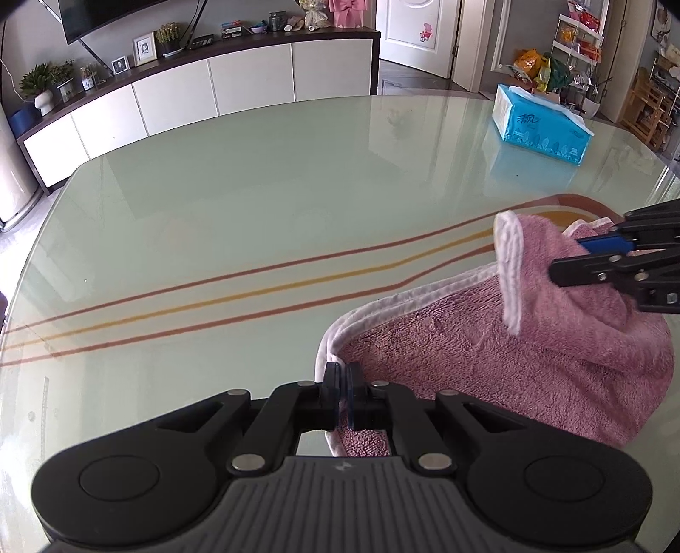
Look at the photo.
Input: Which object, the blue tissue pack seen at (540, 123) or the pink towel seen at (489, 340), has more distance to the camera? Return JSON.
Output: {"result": "blue tissue pack"}
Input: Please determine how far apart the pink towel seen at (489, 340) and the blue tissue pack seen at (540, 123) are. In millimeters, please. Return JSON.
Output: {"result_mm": 332}
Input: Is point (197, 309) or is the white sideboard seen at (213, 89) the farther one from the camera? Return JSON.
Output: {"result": "white sideboard seen at (213, 89)"}
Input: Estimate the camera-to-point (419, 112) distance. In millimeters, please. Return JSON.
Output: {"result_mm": 397}
